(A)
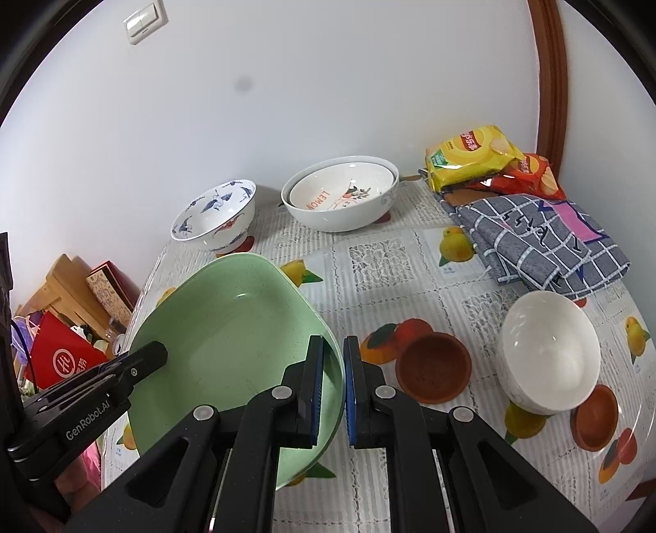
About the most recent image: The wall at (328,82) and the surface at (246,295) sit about 16.2 inches from each other.
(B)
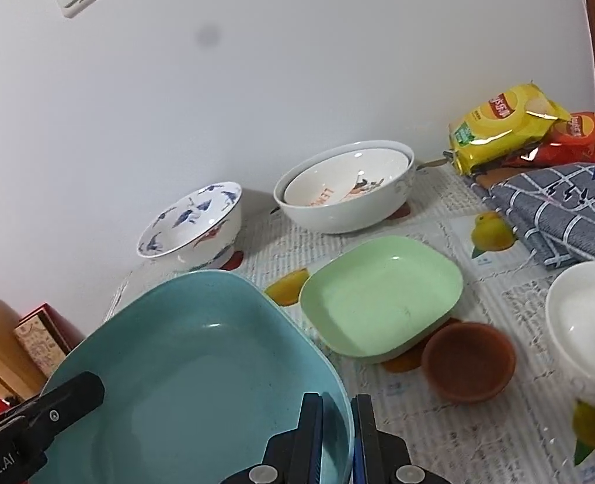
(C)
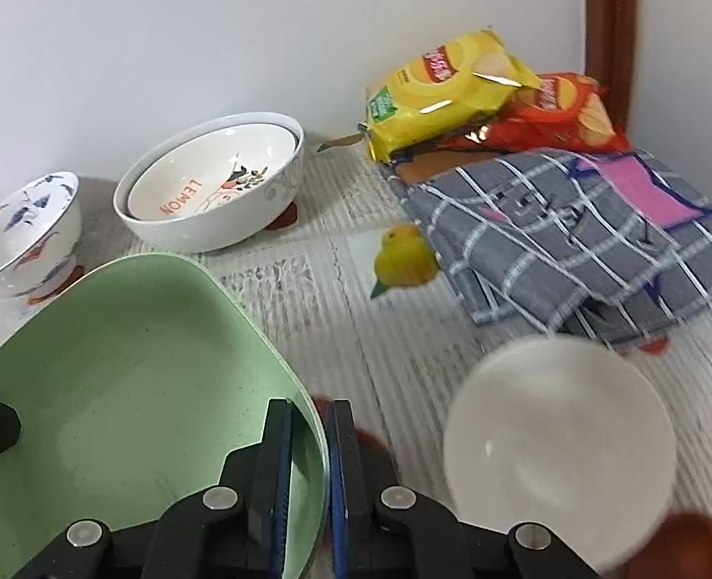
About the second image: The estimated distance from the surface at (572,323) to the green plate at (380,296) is 7.5 inches.
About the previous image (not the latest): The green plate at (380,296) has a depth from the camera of 14.0 inches.
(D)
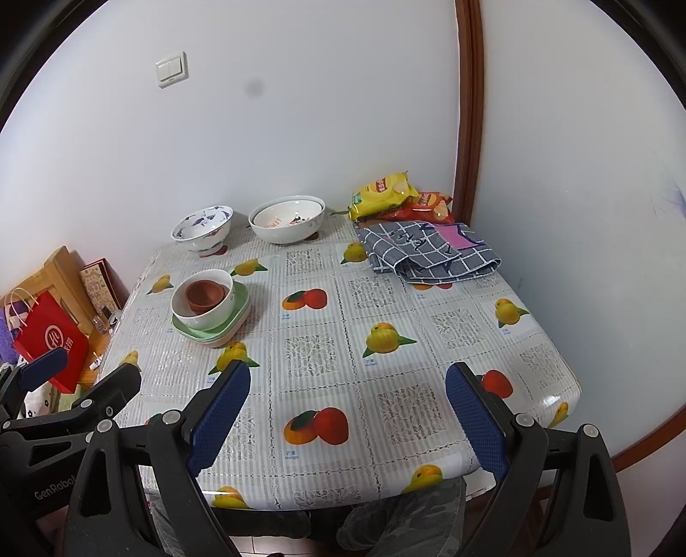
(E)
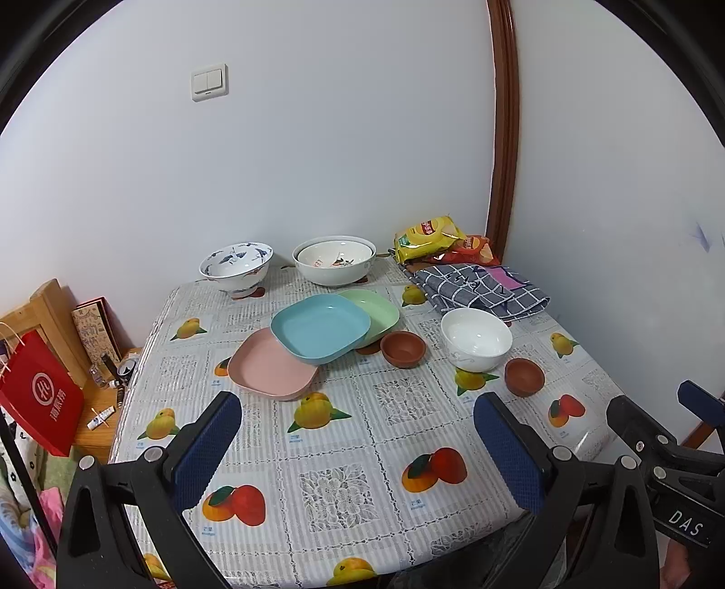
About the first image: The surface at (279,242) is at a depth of 16.4 inches.
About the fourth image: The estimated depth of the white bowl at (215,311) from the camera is 14.7 inches.
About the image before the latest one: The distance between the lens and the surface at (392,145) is 26.0 inches.
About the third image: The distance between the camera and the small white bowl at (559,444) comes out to 8.7 inches.
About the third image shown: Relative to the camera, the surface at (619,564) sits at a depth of 6.9 inches.
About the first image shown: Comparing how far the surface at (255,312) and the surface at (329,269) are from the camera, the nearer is the surface at (255,312).
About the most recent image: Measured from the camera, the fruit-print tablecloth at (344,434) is 13.3 inches away.
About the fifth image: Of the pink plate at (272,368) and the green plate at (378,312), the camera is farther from the green plate.
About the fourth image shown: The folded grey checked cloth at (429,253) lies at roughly 20.8 inches from the camera.
